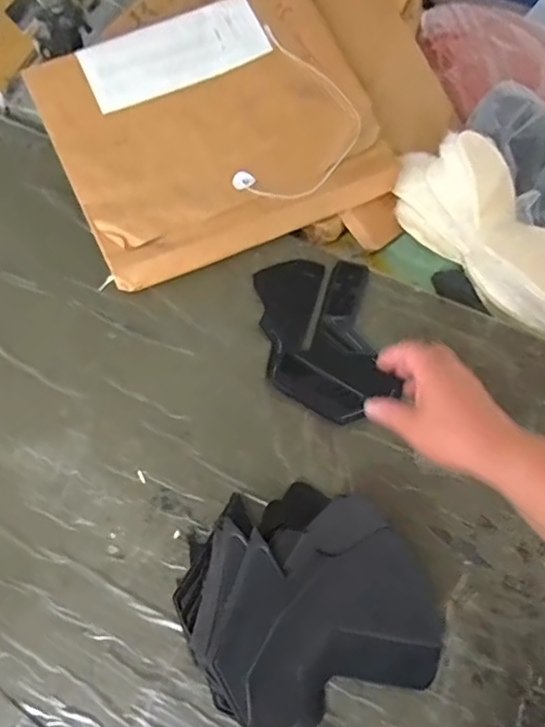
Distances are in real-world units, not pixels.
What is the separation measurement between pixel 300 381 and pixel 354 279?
132mm

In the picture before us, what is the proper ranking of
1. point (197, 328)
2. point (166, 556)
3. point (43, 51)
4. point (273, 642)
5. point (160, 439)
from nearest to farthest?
point (273, 642)
point (166, 556)
point (160, 439)
point (197, 328)
point (43, 51)

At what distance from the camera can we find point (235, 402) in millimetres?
570

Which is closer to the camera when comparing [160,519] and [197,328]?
[160,519]

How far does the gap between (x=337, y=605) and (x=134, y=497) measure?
0.207m

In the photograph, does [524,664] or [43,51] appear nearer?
[524,664]

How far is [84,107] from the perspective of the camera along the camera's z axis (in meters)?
0.658

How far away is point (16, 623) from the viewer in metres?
0.451

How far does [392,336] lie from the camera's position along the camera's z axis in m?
0.606

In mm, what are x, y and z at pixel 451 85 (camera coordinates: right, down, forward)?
(236, -367, 859)

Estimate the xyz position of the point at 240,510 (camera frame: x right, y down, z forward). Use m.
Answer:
(-0.029, 0.132, 0.493)

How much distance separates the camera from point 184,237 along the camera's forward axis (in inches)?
24.71

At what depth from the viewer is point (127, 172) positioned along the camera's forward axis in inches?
25.45

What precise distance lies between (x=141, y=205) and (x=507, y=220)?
15.51 inches

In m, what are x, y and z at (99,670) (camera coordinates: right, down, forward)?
(-0.145, 0.257, 0.439)

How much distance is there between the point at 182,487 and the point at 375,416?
0.189 metres

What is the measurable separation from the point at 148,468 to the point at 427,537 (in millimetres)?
268

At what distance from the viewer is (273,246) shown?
65.2 centimetres

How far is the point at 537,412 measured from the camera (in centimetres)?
58.7

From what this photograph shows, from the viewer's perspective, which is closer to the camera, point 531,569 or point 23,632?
point 23,632

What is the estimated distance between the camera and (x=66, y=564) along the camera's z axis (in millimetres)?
480

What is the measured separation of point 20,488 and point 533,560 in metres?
0.475

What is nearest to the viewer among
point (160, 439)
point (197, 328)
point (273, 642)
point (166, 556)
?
point (273, 642)
